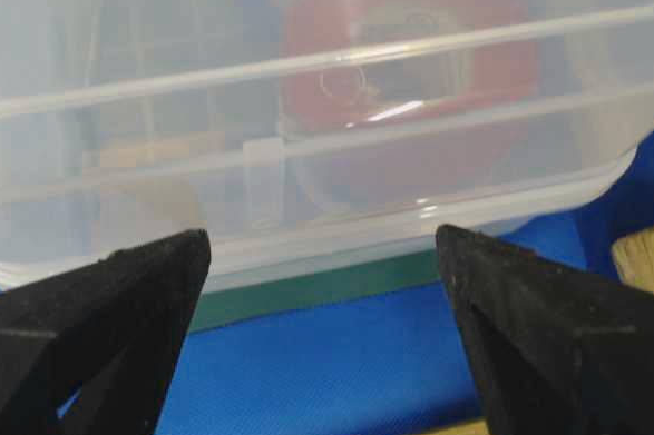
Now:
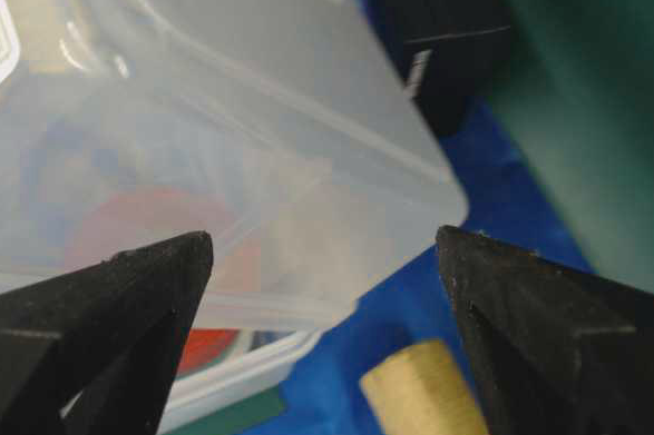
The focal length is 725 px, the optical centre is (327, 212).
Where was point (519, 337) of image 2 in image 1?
on the gripper
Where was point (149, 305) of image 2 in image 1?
on the gripper
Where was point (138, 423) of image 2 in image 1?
on the gripper
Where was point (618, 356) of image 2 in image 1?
on the gripper
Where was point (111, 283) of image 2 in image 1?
on the gripper
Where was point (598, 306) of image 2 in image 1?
on the gripper
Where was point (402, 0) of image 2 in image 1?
out of view
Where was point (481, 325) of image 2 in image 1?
on the gripper
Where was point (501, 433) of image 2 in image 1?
on the gripper
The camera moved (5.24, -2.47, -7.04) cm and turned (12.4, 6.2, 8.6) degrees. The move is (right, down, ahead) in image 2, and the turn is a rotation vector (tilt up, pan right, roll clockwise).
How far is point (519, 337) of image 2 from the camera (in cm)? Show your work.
Match in image 1: it moves with the camera, so can't triangulate
Depth ≈ 10.9 cm
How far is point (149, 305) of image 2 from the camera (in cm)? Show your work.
Match in image 1: it moves with the camera, so can't triangulate
Depth ≈ 12.1 cm
